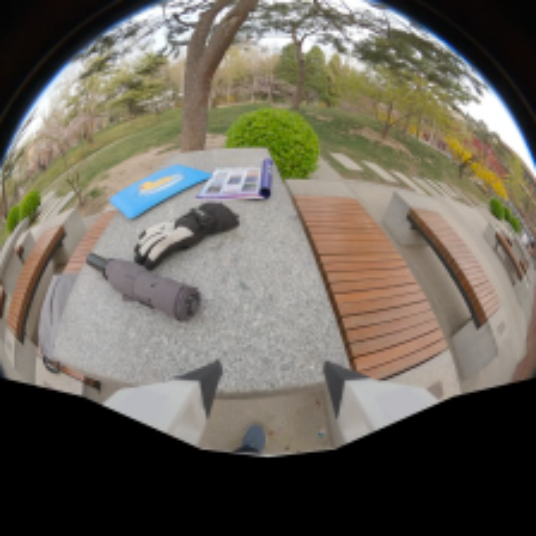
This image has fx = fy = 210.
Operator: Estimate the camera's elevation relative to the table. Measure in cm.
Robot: 29.0
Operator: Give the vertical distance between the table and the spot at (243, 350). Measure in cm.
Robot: 0.0
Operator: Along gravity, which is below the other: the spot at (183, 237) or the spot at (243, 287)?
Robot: spot at (243, 287)
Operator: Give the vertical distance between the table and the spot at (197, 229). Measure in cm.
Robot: 3.7
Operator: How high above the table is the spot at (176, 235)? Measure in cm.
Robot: 4.4
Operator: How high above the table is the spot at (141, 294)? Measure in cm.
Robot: 3.8
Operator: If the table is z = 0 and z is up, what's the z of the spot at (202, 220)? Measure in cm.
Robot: 4.3
